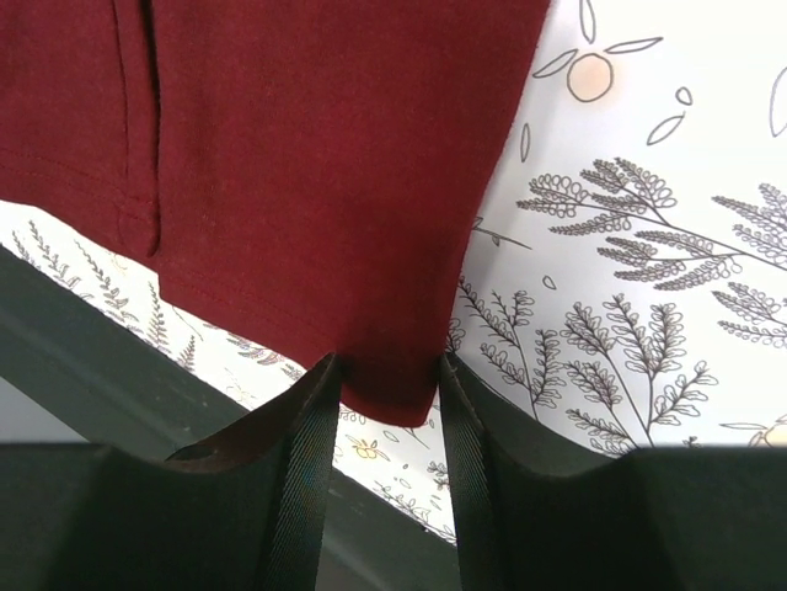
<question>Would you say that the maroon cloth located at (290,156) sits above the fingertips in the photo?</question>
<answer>yes</answer>
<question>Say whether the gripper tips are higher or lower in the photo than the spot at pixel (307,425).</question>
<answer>higher</answer>
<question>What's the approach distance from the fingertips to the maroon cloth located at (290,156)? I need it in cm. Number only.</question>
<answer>3.7</answer>
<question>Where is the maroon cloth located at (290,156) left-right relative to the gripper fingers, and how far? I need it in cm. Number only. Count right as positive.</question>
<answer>-2.8</answer>
